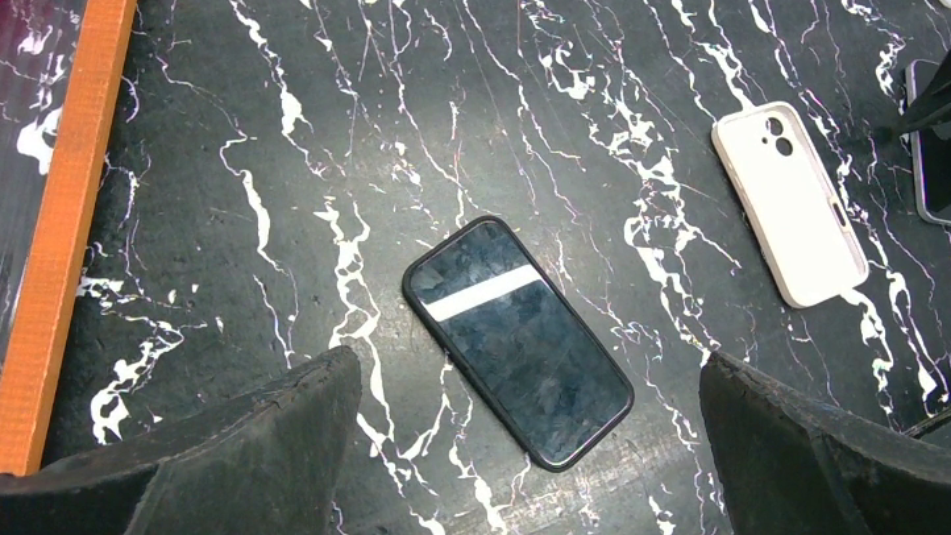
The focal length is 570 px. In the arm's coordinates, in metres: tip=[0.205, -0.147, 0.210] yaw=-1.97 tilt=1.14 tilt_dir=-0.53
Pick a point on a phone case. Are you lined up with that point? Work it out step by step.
Phone case: pixel (549, 465)
Spot straight below the gripper: (441, 401)
Error right in the image ≈ 0.064 m
Error up in the image ≈ -0.036 m
Image right, in the arm's axes = (cos(yaw), sin(yaw)) = (cos(-1.97), sin(-1.97)) = (-0.389, -0.921)
Image up, in the arm's axes = (-sin(yaw), cos(yaw)) = (0.921, -0.389)
Move = error right × image right + error up × image up = 0.064 × (-0.389, -0.921) + (-0.036) × (0.921, -0.389) = (-0.058, -0.045) m
New position = tip + move = (0.205, -0.147) + (-0.058, -0.045) = (0.147, -0.192) m
Distance to move = √((-0.058)² + (-0.045)²) = 0.073 m
Lined up (within 0.02 m)? 0.073 ≥ 0.02, so no
